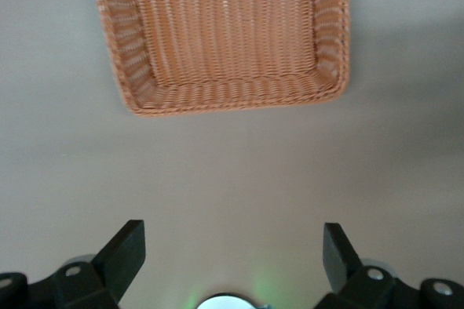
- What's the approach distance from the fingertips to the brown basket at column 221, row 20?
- 332 mm.
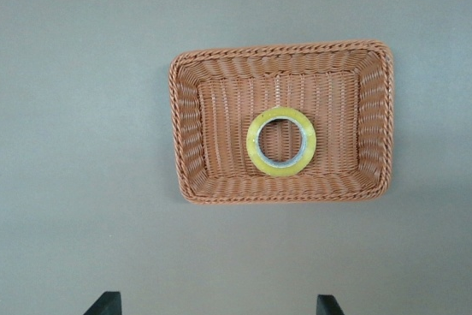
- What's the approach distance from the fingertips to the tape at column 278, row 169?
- 389 mm.
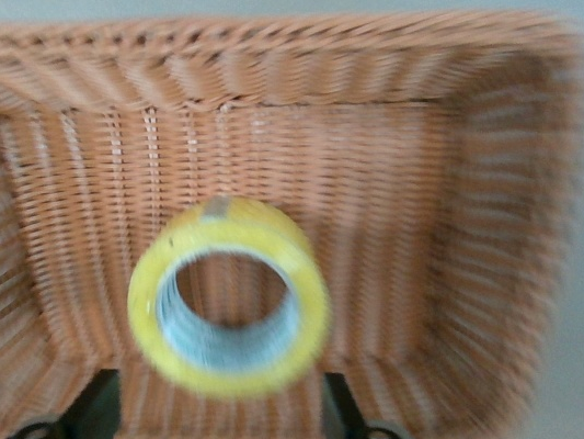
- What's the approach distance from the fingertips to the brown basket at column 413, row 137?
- 100 mm.
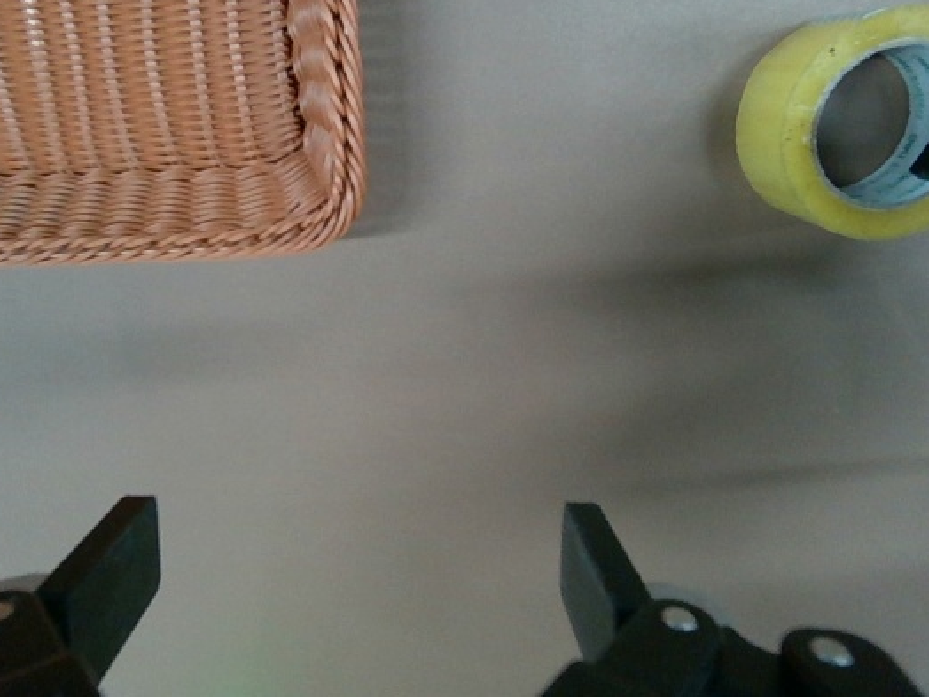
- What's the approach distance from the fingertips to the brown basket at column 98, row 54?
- 210 mm.
